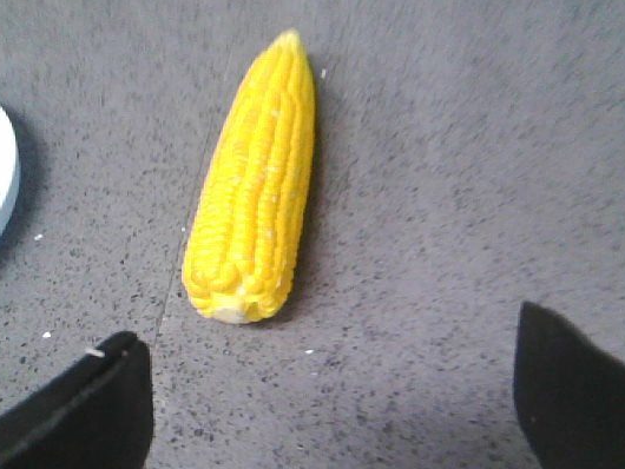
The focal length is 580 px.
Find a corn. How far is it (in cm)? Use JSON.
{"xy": [241, 256], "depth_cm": 23.7}
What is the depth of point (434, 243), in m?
0.287
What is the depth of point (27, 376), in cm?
26.9
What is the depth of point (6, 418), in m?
0.083
